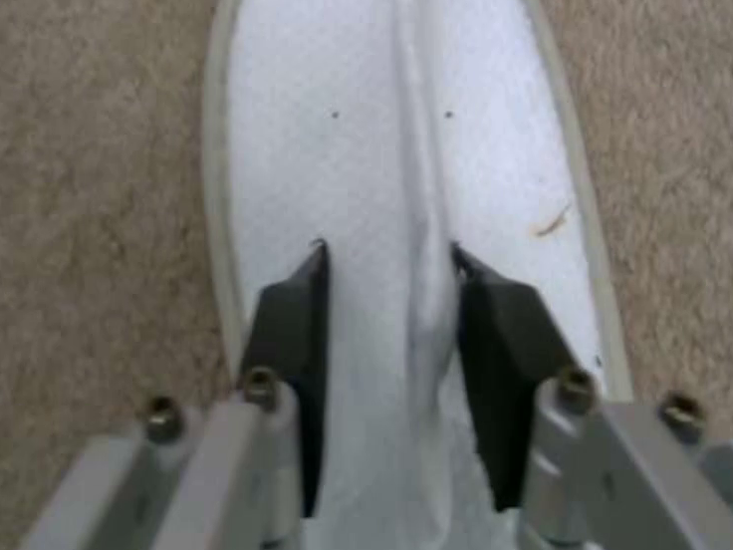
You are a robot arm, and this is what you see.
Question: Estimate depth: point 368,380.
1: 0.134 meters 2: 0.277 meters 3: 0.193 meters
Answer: 1

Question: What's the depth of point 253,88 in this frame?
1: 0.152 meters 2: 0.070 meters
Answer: 1

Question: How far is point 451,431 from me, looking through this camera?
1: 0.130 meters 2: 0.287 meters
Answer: 1

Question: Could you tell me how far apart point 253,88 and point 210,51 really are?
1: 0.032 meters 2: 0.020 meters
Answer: 2

